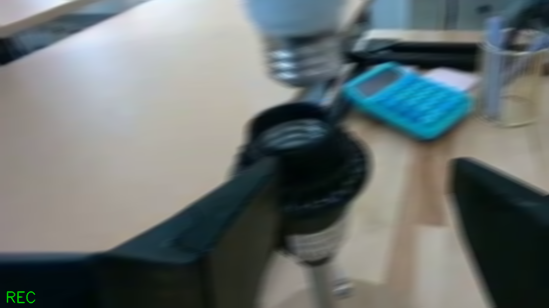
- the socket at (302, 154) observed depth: 127 mm
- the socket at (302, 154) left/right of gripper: left
